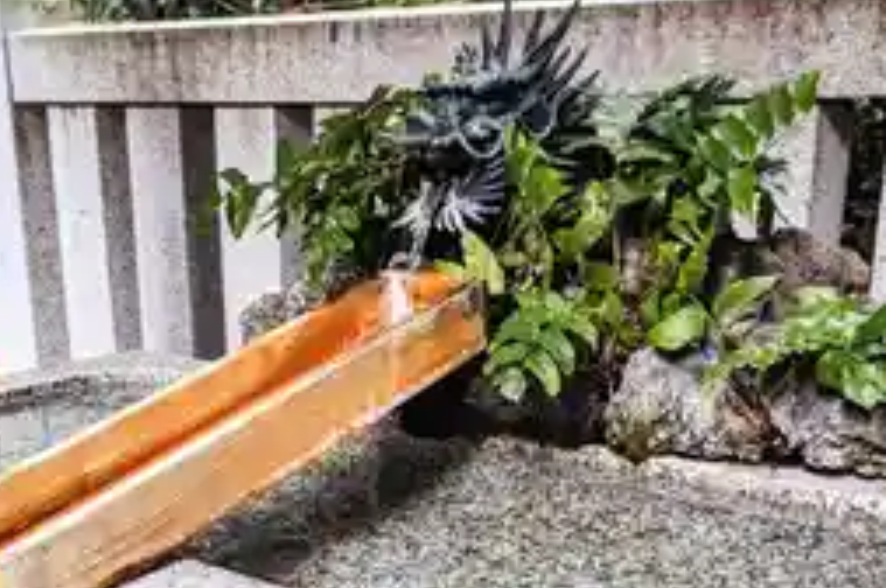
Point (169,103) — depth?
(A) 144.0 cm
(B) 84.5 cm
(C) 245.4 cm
(C)
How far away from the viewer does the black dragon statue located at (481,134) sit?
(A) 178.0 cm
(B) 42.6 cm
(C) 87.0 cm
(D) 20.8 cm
(A)
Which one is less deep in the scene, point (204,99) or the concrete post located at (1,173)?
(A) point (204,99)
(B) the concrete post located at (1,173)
(A)
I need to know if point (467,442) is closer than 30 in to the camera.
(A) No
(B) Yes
(A)
